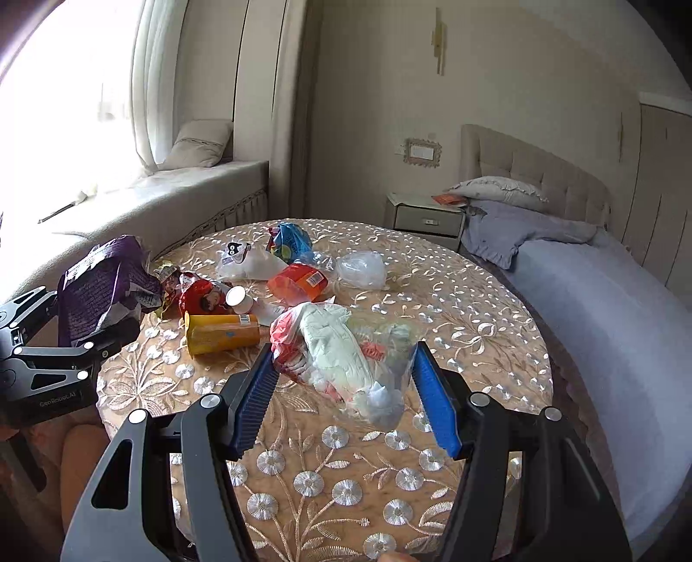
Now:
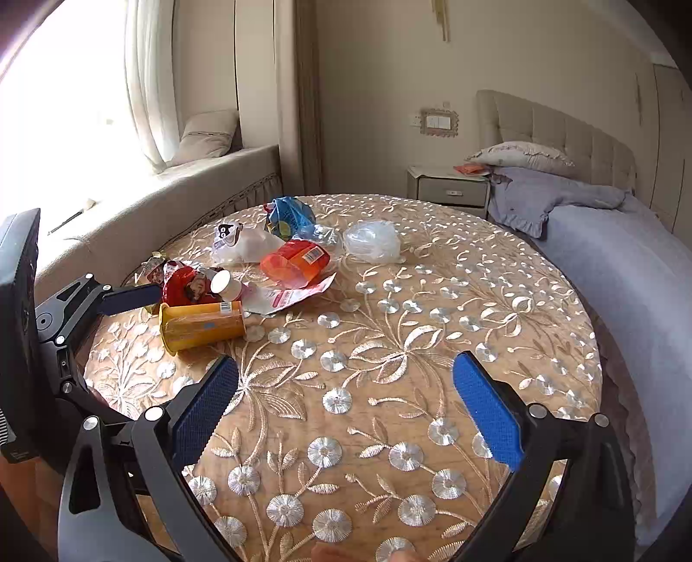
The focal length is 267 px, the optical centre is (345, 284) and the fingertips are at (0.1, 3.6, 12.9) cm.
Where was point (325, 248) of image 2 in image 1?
[324, 273]
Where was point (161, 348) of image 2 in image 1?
[177, 351]
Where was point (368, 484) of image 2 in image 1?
[371, 460]
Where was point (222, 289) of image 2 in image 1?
[237, 303]
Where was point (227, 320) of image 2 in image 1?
[246, 330]
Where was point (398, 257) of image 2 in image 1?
[384, 285]
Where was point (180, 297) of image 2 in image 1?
[196, 306]
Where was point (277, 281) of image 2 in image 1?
[280, 298]
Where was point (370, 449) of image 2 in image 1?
[370, 434]
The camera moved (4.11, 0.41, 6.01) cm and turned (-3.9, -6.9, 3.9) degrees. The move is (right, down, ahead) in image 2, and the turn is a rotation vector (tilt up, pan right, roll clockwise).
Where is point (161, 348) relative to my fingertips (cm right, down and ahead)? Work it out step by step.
Match in image 1: (177, 351)
Lens distortion: too large to triangulate
Depth by eye: about 24.7 cm
Right of the camera: about -21.2 cm
Down from the camera: about 7.4 cm
Offset = (right, down, depth) - fingertips = (-21.2, 7.4, 24.7) - (0.1, 3.6, 12.9) = (-21.3, 3.8, 11.8) cm
If I closed now, would that point be between the fingertips? no
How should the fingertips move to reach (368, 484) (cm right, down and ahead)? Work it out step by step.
Match in image 1: (371, 460)
Lens distortion: too large to triangulate
Depth by eye: about 14.1 cm
Right of the camera: about 1.5 cm
Down from the camera: about 13.5 cm
Offset = (right, down, depth) - fingertips = (1.5, 13.5, 14.1) - (0.1, 3.6, 12.9) = (1.4, 9.9, 1.2) cm
If I closed now, would that point be between the fingertips? no
